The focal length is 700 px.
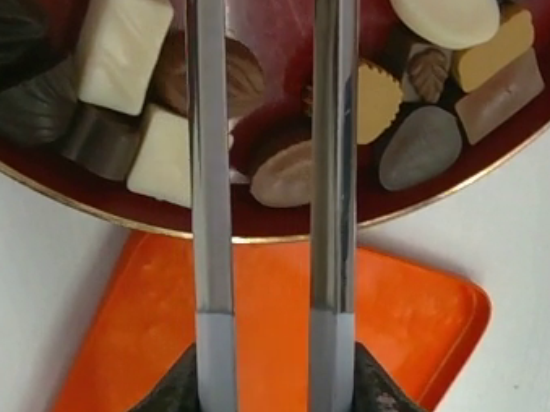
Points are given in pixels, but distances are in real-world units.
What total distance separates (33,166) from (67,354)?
0.092m

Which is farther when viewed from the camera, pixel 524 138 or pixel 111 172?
pixel 524 138

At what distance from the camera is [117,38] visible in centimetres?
19.7

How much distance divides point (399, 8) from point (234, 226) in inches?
3.49

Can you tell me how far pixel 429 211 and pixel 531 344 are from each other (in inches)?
5.13

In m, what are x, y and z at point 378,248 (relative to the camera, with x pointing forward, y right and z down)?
(0.297, 0.044, 0.019)

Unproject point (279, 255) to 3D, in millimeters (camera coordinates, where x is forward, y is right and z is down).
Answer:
(273, 2, 20)

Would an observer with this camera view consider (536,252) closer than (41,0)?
No

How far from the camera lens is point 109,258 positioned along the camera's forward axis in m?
0.248

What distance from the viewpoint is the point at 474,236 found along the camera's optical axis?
31.8 cm

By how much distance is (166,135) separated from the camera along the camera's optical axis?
21.4 cm

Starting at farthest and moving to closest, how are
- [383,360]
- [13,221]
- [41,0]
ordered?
[383,360] → [13,221] → [41,0]

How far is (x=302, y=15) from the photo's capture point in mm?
231

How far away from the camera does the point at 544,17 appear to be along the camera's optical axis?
269 mm

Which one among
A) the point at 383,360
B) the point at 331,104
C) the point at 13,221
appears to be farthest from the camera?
the point at 383,360

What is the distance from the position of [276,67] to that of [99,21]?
6.3 centimetres

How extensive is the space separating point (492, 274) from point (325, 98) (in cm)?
25.3

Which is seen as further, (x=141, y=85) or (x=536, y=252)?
(x=536, y=252)

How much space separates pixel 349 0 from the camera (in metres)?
0.111

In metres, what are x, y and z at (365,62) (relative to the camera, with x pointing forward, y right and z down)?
(0.235, 0.030, -0.047)

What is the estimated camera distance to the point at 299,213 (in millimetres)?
246

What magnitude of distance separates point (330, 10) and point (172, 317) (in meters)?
0.178

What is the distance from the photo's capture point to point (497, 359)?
37.1 centimetres
